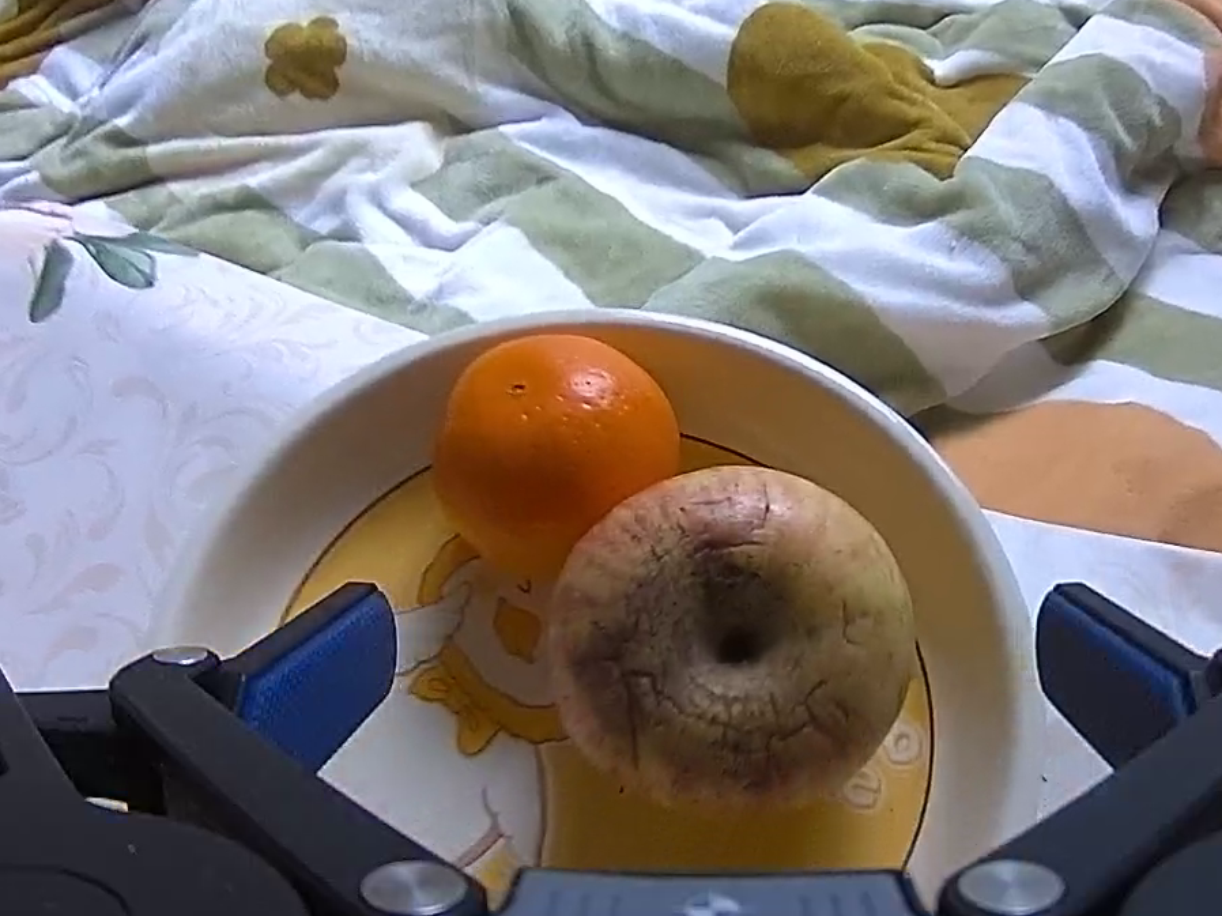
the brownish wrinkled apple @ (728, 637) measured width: 2.7 inches
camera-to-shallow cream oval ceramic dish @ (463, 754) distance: 8.5 inches
